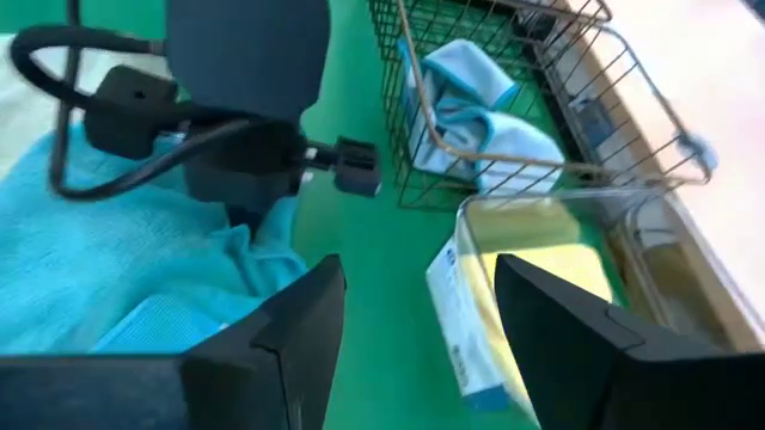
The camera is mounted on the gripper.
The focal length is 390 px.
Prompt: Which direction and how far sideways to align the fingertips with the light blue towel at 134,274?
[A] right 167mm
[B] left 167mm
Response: [B] left 167mm

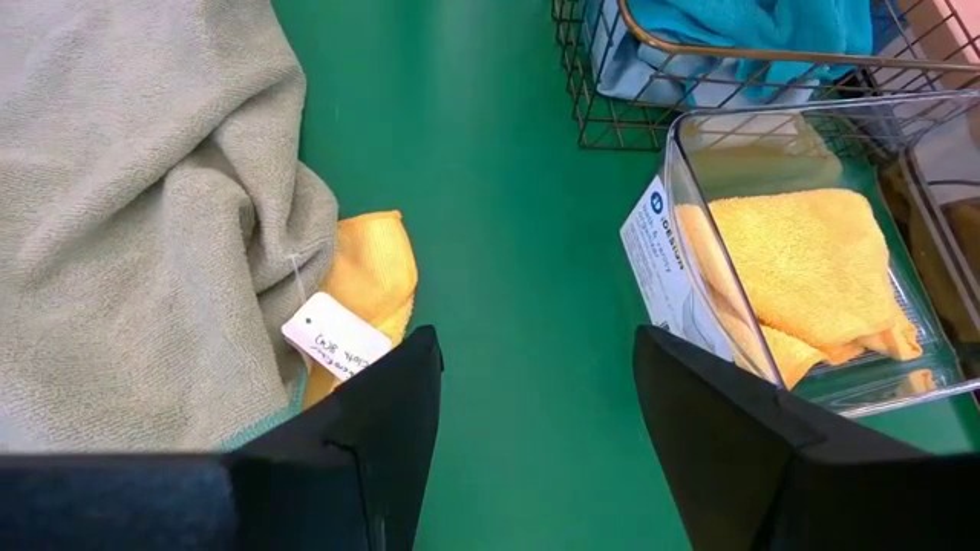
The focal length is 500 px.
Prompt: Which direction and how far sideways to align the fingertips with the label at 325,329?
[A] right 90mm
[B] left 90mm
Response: [B] left 90mm

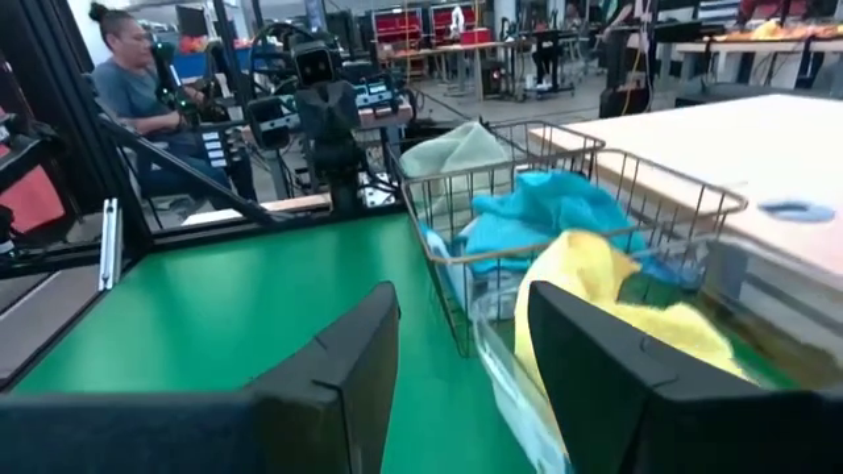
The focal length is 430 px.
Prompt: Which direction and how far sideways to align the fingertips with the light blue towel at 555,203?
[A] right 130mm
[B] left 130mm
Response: [A] right 130mm

